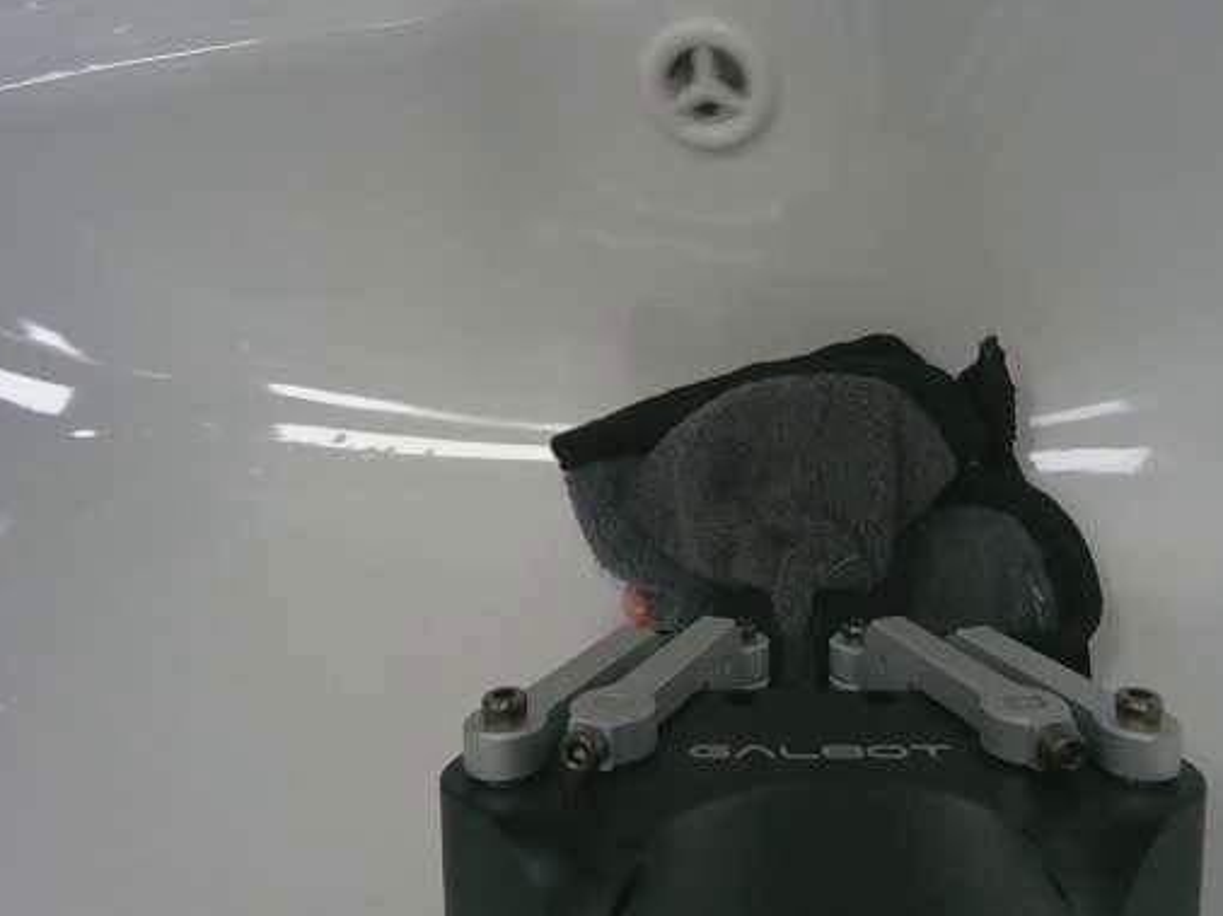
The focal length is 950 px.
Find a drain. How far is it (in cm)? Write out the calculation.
Position in the image: (706, 71)
Endpoints: (677, 24), (736, 143)
Span in the image = √((736 − 677)² + (143 − 24)²) = 133 px
True span ≈ 2.8 cm
Distance = focal length × true span / span in the image = 950 × 2.8 / 133 = 20.0 cm
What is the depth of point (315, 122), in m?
0.229
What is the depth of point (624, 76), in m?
0.207
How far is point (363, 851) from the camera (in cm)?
21.7
